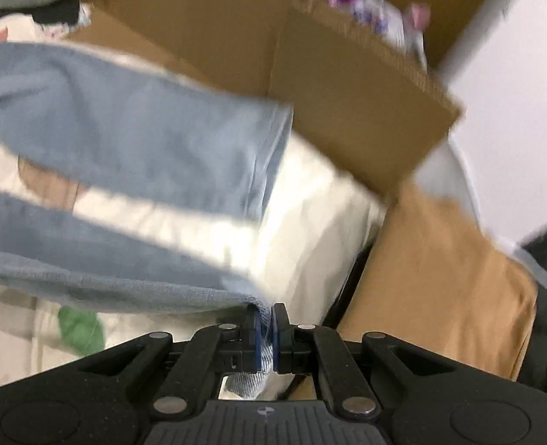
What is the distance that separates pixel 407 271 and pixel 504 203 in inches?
7.54

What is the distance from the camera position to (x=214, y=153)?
15.39 inches

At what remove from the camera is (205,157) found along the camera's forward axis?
381 millimetres

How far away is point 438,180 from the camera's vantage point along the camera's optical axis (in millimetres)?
351

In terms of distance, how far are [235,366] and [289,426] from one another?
0.144ft

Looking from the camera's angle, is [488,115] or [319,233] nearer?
[488,115]

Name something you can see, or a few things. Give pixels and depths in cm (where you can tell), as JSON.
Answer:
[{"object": "white wall", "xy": [537, 73]}, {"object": "open cardboard box", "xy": [271, 51], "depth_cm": 38.3}, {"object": "sheet", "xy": [314, 219], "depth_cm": 38.7}, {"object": "tan folded cloth", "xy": [443, 288], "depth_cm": 25.9}]

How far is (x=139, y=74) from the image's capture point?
17.04 inches

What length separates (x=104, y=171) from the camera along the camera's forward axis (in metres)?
0.337

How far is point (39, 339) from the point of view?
9.25 inches

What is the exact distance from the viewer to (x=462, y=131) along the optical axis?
0.302 metres

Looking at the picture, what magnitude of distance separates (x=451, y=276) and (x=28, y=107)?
583mm

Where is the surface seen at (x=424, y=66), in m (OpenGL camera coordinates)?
(0.179, 0.187, -0.320)

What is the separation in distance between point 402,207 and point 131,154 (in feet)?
1.012

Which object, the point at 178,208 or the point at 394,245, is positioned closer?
the point at 394,245

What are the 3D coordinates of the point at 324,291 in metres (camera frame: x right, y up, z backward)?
(0.056, -0.075, -0.346)

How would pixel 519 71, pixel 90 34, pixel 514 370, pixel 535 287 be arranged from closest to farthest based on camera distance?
pixel 519 71
pixel 514 370
pixel 535 287
pixel 90 34

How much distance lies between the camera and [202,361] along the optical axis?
2.84 inches
